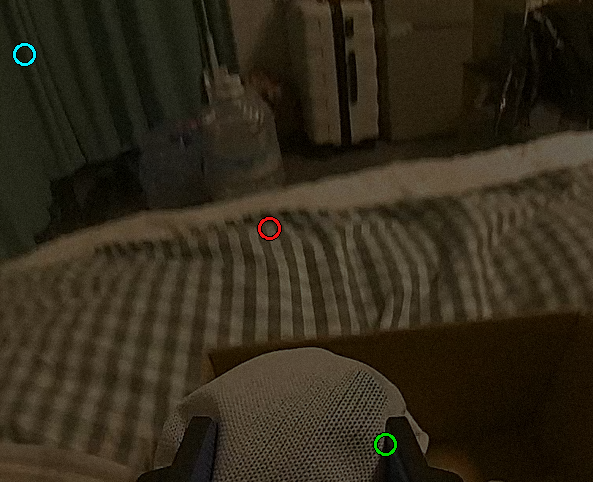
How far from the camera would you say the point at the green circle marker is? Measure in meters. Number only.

0.106

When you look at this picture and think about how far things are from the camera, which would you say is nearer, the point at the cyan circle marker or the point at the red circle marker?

point at the red circle marker

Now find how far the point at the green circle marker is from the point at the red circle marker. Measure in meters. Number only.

0.364

